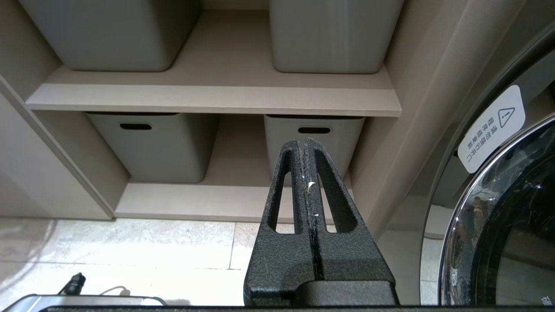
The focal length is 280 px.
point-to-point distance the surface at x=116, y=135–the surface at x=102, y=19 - 316 millimetres
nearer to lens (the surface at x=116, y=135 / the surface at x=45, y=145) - The surface at x=45, y=145
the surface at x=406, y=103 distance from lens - 519 millimetres
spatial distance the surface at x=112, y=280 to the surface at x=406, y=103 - 839 millimetres
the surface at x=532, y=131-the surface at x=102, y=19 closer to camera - The surface at x=532, y=131
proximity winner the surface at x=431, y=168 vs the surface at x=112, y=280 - The surface at x=431, y=168
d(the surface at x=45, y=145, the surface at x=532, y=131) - 809 millimetres
